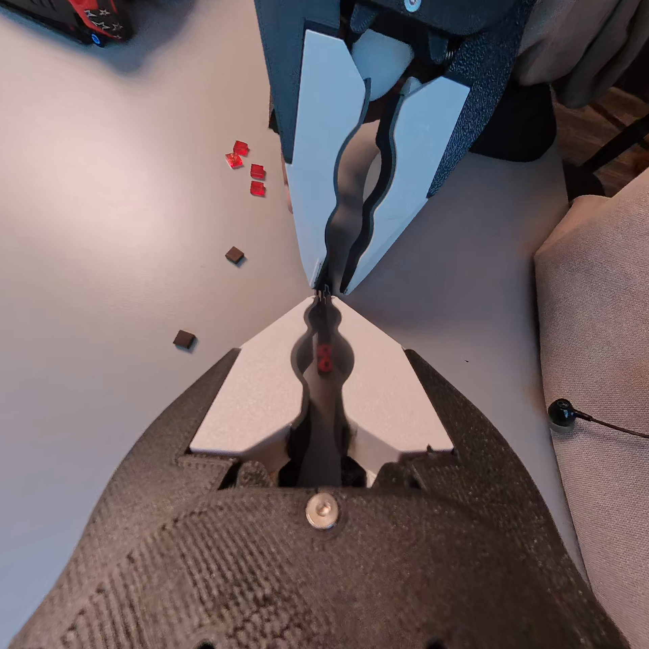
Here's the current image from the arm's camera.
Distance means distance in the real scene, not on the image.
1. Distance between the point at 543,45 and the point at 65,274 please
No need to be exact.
Approx. 34 cm.
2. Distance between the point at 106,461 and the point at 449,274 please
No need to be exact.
Approx. 22 cm.
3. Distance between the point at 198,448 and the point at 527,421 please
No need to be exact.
Approx. 19 cm.
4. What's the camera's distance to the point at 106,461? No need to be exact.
Approx. 12 cm.
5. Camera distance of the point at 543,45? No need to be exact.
Approx. 20 cm.
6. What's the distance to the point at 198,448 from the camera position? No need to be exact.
Approx. 6 cm.
